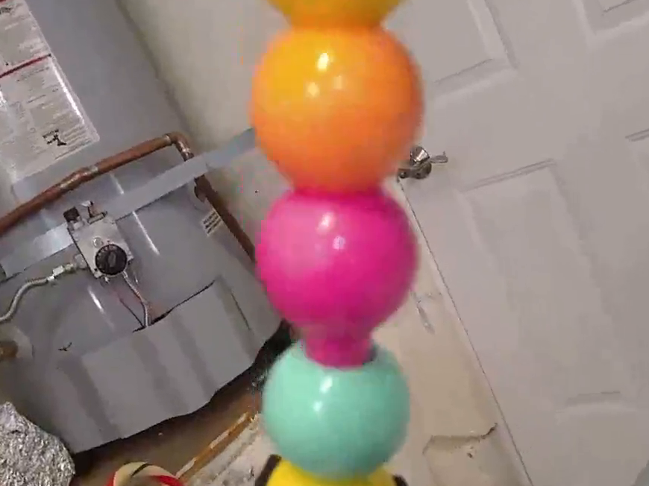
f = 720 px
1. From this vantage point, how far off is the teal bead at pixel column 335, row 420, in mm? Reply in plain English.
101 millimetres from the camera.
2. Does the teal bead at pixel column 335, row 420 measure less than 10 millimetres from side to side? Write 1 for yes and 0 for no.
0
